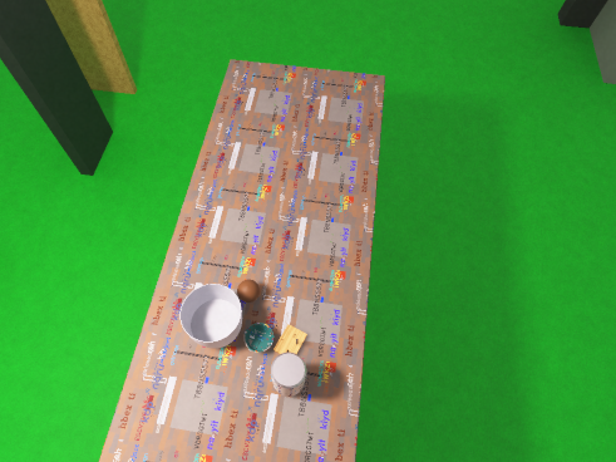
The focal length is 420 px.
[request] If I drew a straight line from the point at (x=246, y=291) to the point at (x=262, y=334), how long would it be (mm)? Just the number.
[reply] 110
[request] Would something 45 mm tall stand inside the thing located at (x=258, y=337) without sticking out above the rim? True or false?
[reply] false
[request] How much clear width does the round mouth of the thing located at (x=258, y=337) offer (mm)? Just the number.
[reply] 65
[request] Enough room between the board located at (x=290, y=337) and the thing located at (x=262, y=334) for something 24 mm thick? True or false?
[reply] false
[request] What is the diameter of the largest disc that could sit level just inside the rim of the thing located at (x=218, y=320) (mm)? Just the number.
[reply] 136
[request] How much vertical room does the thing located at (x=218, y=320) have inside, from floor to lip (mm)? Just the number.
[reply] 79
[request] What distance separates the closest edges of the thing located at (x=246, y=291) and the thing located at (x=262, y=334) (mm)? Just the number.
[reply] 55
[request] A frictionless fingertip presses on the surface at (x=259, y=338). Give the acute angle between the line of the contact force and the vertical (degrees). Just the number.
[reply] 1
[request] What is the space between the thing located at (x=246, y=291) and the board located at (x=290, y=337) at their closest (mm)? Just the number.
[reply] 97
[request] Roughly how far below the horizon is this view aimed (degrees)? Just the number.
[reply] 60
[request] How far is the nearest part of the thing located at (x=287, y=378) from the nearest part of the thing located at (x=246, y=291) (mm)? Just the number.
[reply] 164
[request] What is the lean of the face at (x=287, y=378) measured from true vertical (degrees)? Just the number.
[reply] 89
